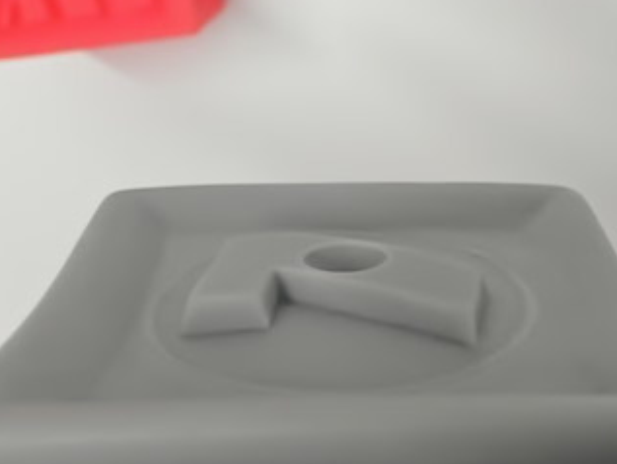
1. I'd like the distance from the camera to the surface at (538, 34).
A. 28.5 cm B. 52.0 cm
A.
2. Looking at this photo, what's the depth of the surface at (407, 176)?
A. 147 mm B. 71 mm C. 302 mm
C.
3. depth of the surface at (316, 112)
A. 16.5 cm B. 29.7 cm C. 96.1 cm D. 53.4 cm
B.
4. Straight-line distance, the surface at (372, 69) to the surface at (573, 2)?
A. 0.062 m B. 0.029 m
A.
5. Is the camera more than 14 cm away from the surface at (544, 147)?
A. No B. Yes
B.
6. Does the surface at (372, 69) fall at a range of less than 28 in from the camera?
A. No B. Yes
B.
